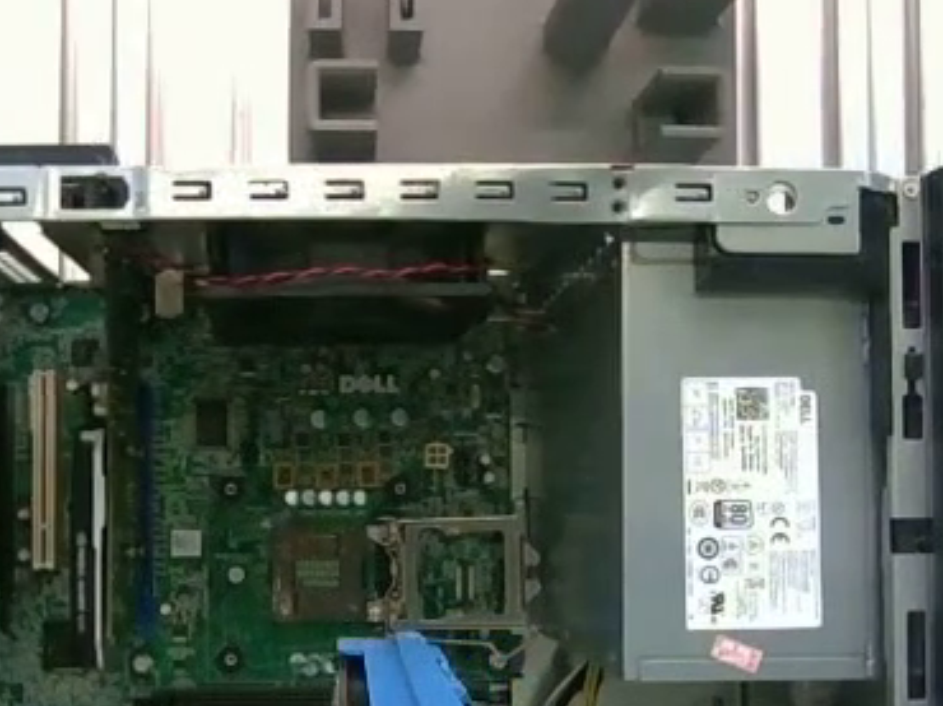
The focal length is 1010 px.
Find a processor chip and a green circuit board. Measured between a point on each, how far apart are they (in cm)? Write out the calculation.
Processor chip: pixel (317, 584), depth: about 44.6 cm
Green circuit board: pixel (225, 475), depth: about 44.8 cm
Gap in the image plane: about 6.3 cm
Depth gap = 44.8 - 44.6 = 0.2 cm
Total distance = sqrt(gap in the image plane^2 + depth gap^2) = sqrt(6.3^2 + 0.2^2) = 6.3 cm
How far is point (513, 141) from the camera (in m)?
0.47
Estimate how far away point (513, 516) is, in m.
0.43
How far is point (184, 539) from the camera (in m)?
0.45
